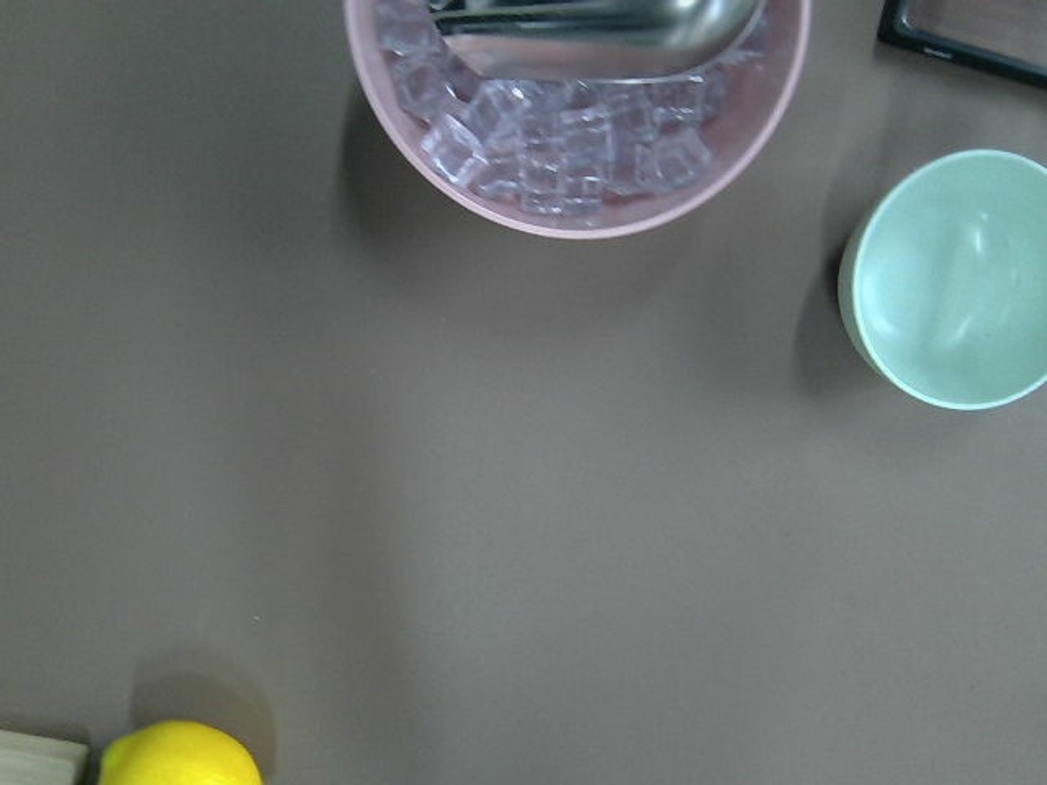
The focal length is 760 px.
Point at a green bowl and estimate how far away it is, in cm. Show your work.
Location: (943, 270)
Endpoints: (943, 159), (943, 406)
Apparent span = 406 − 159 = 247 px
True span ≈ 12.5 cm
Depth = focal length × true span / apparent span = 760 × 12.5 / 247 = 38.5 cm
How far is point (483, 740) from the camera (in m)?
0.453
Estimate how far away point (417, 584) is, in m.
0.443
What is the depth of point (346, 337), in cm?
42.5
